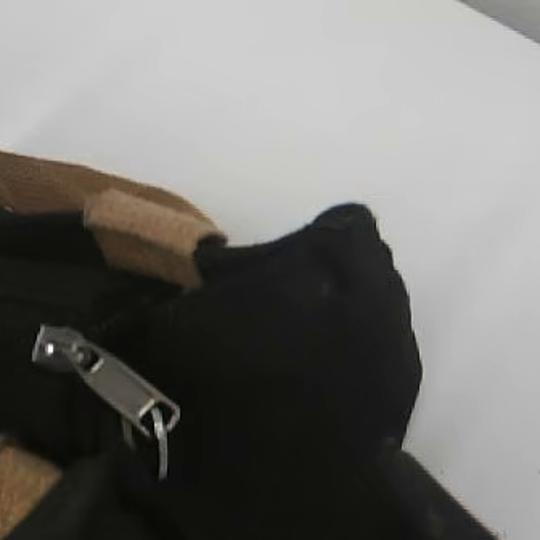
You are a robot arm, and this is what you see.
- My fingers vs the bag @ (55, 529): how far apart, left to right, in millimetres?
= left 22
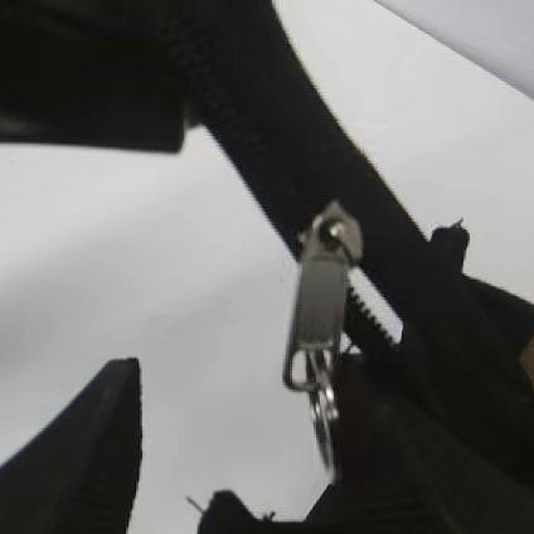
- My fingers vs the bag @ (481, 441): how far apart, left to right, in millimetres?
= right 54
